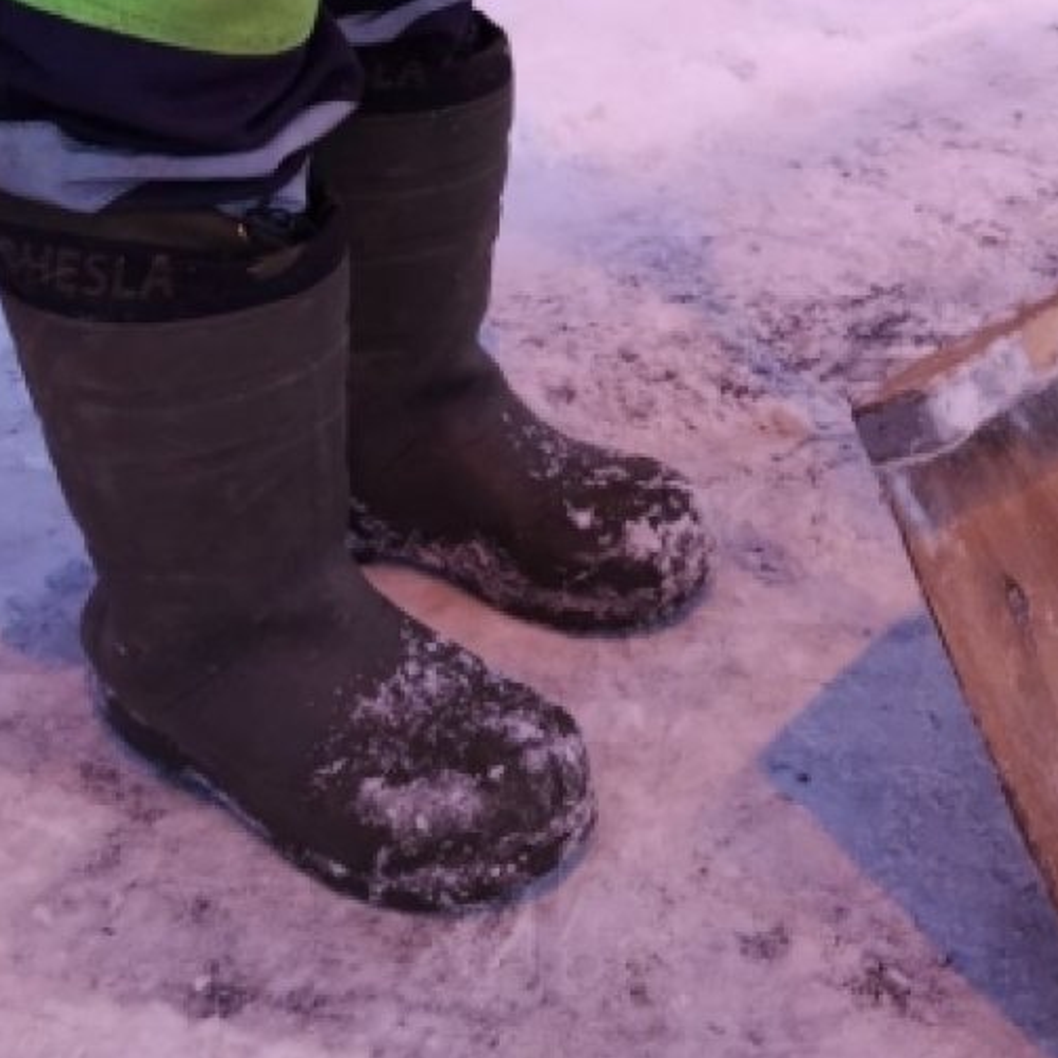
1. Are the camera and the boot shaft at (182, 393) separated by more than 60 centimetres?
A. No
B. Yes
B.
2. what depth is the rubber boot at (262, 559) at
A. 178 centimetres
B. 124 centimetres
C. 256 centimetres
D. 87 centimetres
B.
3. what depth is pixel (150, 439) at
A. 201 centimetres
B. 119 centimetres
B.
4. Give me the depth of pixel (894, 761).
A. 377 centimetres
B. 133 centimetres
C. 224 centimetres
B.
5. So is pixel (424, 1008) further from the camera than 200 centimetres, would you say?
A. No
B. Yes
A.
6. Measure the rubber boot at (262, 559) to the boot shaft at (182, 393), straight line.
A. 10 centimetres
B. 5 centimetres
A.
